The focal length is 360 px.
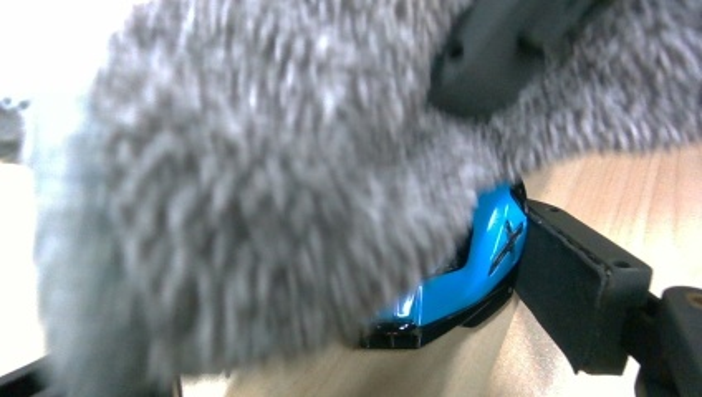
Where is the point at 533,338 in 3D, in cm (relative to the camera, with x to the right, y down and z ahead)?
(4.9, 3.8, 9.7)

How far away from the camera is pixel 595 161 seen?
4.95 inches

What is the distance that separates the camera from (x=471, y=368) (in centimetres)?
9.3

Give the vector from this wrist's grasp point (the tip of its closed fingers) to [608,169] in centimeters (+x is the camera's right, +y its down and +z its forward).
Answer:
(8.0, -1.8, 1.0)

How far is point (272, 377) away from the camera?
0.300ft

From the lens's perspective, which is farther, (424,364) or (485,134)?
(424,364)

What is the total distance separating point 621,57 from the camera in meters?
0.066

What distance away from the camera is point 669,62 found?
6.5 centimetres

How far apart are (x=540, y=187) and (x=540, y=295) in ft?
0.182

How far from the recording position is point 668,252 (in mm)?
109

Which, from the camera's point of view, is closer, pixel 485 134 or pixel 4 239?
pixel 485 134

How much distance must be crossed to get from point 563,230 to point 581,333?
19 millimetres

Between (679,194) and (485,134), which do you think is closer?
(485,134)

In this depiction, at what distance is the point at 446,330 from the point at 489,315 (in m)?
0.020

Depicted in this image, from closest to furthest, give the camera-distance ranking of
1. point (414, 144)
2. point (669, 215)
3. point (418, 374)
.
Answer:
point (414, 144)
point (418, 374)
point (669, 215)

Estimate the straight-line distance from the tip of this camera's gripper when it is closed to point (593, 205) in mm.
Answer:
70

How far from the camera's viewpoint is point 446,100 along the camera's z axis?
63 millimetres

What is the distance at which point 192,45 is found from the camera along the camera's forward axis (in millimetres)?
47

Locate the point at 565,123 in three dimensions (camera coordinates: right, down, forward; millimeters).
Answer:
(44, -15, 73)

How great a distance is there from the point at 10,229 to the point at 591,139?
162 millimetres

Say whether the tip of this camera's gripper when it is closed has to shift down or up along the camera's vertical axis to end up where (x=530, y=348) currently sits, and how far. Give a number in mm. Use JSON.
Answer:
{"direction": "down", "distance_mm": 33}

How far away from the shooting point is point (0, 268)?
0.346 feet

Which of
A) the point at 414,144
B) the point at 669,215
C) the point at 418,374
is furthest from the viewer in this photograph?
the point at 669,215

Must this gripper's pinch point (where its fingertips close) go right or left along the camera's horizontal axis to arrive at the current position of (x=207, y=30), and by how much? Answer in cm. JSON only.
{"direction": "left", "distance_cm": 2.9}

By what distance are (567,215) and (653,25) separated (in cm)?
3.9

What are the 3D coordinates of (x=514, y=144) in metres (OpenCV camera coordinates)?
(0.034, -0.011, 0.075)
